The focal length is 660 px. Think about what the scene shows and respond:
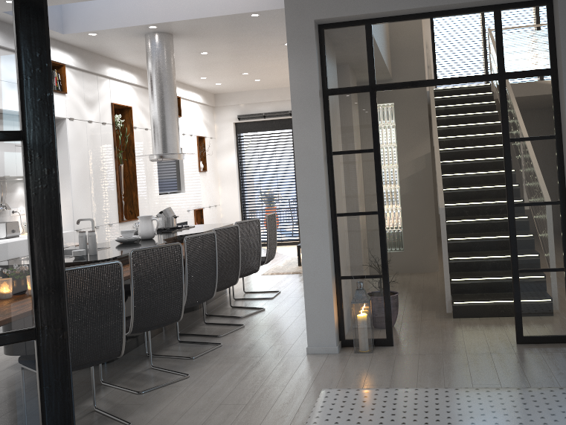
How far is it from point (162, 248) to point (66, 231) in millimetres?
4125

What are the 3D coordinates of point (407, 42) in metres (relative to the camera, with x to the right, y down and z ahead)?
(1.02, -1.39, 5.29)

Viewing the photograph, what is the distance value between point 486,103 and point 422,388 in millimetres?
6427

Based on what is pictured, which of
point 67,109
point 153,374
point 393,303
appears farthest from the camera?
point 67,109

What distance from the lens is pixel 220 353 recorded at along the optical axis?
5654mm

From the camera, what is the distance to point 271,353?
5555 mm

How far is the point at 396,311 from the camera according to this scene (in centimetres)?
609

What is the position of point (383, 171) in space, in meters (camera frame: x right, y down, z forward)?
(1.42, -0.58, 9.30)

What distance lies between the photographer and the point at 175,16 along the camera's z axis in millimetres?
7585

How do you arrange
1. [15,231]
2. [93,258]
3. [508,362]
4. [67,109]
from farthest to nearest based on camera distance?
[67,109], [93,258], [508,362], [15,231]

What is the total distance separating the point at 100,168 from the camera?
924 cm

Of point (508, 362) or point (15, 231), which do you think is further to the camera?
point (508, 362)

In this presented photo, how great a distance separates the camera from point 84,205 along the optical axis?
8790mm

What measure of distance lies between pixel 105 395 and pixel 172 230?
3.62m

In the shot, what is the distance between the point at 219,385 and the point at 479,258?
3263mm

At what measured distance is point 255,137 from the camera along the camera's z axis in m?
14.4

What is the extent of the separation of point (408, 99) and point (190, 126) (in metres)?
5.14

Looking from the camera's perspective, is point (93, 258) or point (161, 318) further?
point (93, 258)

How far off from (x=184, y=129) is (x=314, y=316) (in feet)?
25.3

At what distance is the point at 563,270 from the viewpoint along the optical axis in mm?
5140

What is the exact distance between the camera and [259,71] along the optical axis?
38.0 ft

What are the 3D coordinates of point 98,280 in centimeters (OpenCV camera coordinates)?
(-109, 40, 396)

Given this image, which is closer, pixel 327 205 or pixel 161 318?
pixel 161 318
